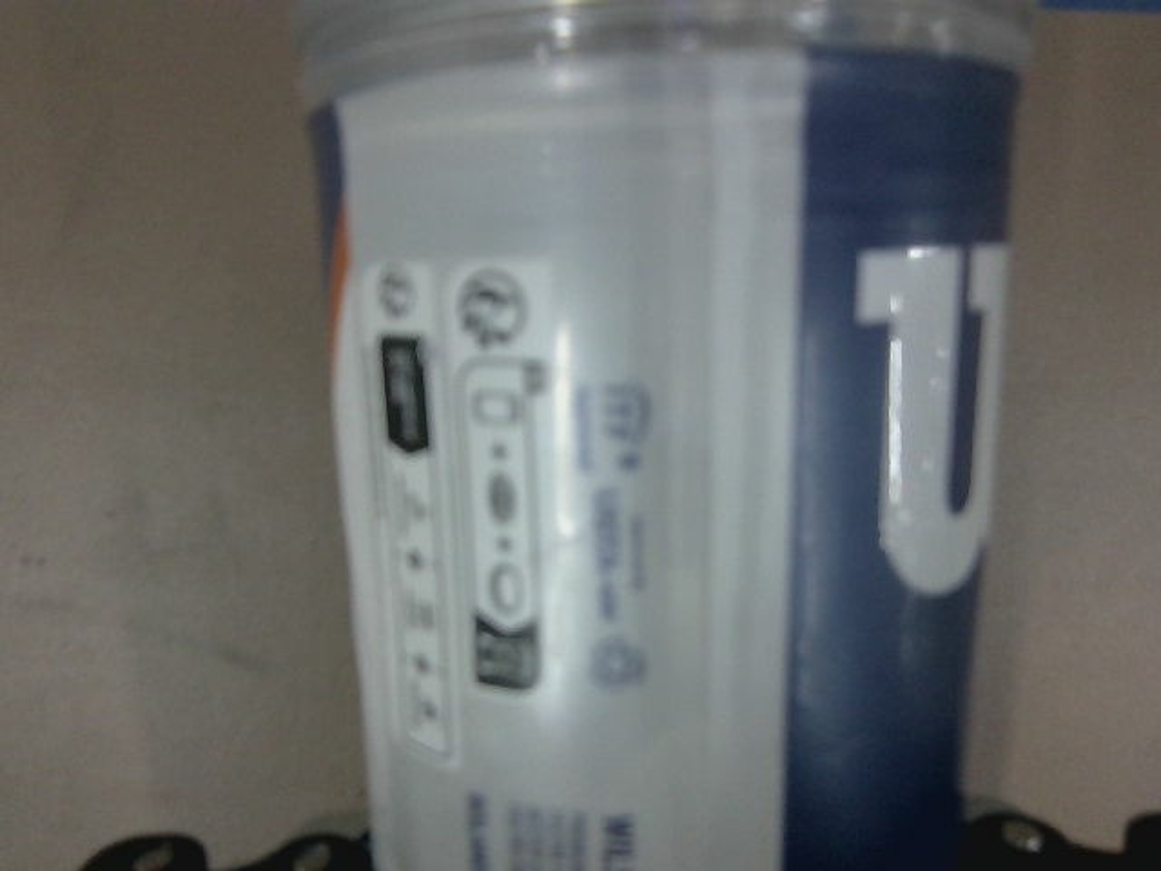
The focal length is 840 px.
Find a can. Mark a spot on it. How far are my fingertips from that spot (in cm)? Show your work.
Where the fingertips would meet: pixel (646, 741), depth ~ 16.0 cm
Can: pixel (666, 254), depth ~ 8.6 cm
Ahead = object depth - fingertip depth = 8.6 - 16.0 = -7.4 cm
Right of the fingertips ~ -0.4 cm
Down from the fingertips ~ -7.7 cm
Straight-line distance = sqrt(ahead**2 + right**2 + down**2) = sqrt((-7.4)**2 + (-0.4)**2 + (-7.7)**2) = 10.7 cm
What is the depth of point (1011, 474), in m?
0.17
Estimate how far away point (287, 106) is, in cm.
15.1
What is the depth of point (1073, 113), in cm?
15.6
